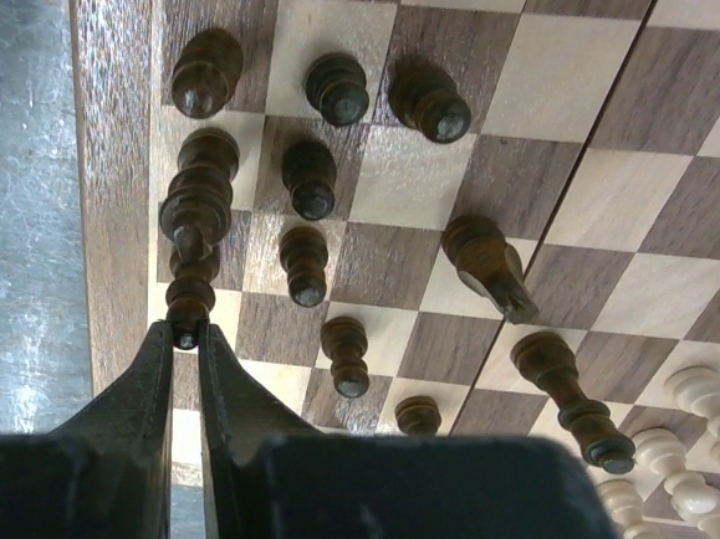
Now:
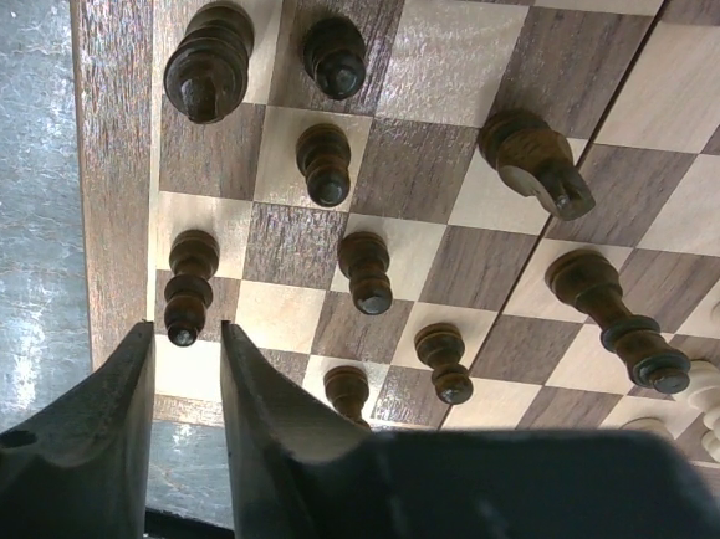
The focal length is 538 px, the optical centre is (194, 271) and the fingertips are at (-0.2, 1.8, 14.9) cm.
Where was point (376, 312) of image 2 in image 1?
[355, 395]
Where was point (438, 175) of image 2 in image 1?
[408, 269]
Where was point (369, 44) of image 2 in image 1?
[340, 162]
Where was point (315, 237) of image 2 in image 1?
[299, 322]
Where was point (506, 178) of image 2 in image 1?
[465, 280]
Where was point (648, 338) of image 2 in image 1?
[598, 422]
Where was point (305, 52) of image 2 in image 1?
[284, 170]
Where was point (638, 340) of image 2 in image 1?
[590, 423]
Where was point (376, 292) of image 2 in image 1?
[354, 378]
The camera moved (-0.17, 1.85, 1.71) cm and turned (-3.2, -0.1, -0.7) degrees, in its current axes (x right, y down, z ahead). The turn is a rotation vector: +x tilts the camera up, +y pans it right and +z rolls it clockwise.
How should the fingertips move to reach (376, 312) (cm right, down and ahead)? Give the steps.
Match in image 1: (355, 395)
Lens distortion: small
Without the rotation = (355, 395) rotated by (3.2, 0.1, 0.7) degrees = (353, 366)
Shift in y = 366 - 312 = 54 px
Pixels from centre = 366 - 271 = 95 px
Depth = (focal length · move down - pixels from centre · move ahead) / shift = (538 · 1.85 - 95 · 1.71) / 54 = (995.3 - 162.45) / 54 = 832.85 / 54 = 15.4 cm
Right of the camera = (x - centre x) · depth / focal length = (376 - 194) · 15.4 / 538 = 5.2 cm
Down from the camera = (y - centre y) · depth / focal length = (312 - 271) · 15.4 / 538 = 1.2 cm
Offset = (right, down, depth) - fingertips = (5.2, 1.2, 15.4) - (-0.2, 1.8, 14.9) = (5.4, -0.6, 0.5) cm
Is that point where the fingertips would close? no
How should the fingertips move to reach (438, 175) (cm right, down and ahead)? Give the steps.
Match in image 1: (408, 269)
Lens distortion: small
Without the rotation = (408, 269) rotated by (3.2, 0.1, 0.7) degrees = (410, 242)
Shift in y = 242 - 175 = 67 px
Pixels from centre = 242 - 271 = -29 px
Depth = (focal length · move down - pixels from centre · move ahead) / shift = (538 · 1.85 - (-29) · 1.71) / 67 = (995.3 - (-49.59)) / 67 = 1044.89 / 67 = 15.6 cm
Right of the camera = (x - centre x) · depth / focal length = (438 - 194) · 15.6 / 538 = 7.1 cm
Down from the camera = (y - centre y) · depth / focal length = (175 - 271) · 15.6 / 538 = -2.8 cm
Offset = (right, down, depth) - fingertips = (7.1, -2.8, 15.6) - (-0.2, 1.8, 14.9) = (7.3, -4.6, 0.7) cm
Is that point where the fingertips would close? no
